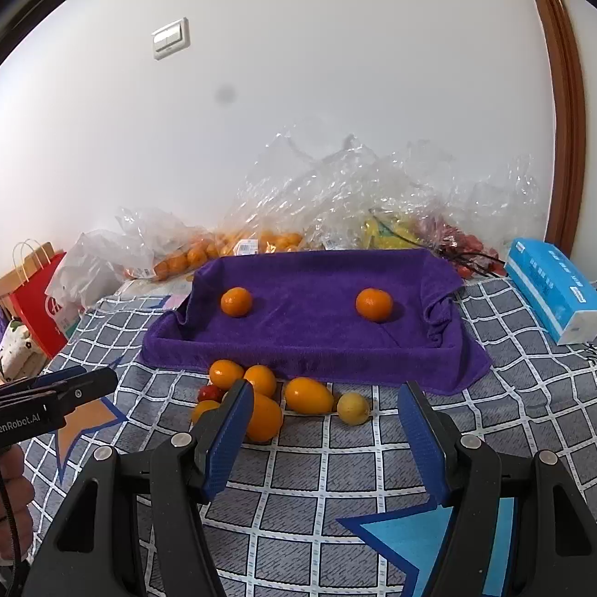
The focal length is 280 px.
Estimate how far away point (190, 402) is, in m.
0.257
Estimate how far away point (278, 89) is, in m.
0.394
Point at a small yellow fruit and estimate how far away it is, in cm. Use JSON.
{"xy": [353, 408], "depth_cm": 21.8}
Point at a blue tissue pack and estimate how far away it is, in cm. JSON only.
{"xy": [557, 289], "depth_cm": 24.3}
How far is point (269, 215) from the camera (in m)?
0.474
